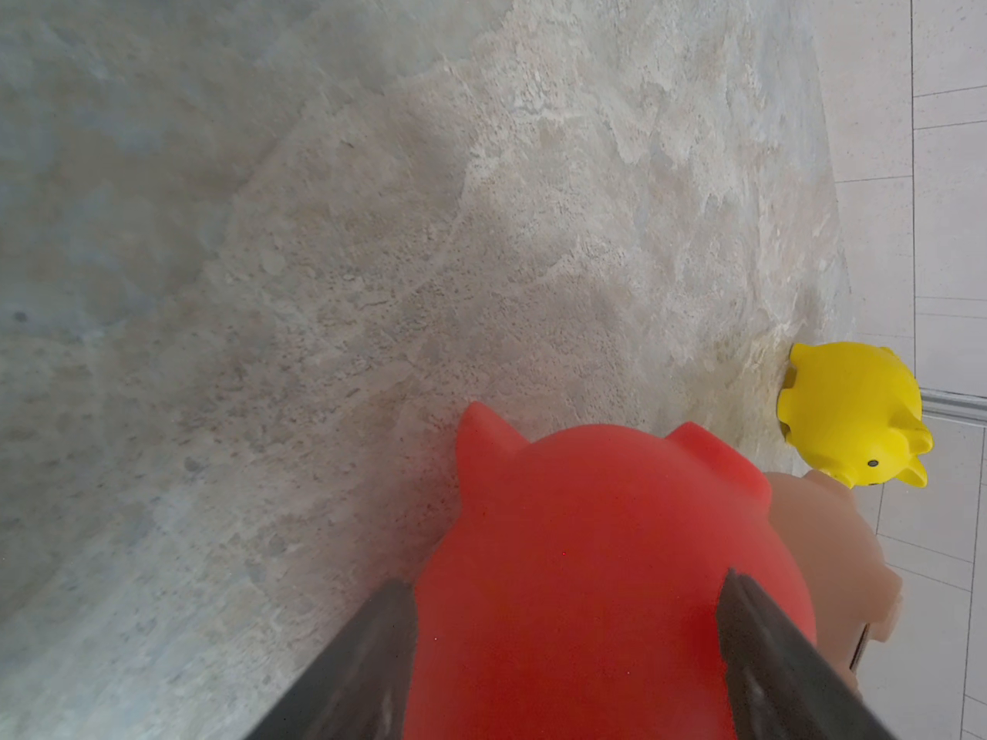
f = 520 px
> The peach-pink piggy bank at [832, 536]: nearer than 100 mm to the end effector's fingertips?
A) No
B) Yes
A)
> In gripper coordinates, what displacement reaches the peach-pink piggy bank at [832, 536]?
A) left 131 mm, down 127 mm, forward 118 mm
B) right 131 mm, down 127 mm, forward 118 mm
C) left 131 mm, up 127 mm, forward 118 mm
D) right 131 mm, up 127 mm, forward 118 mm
B)
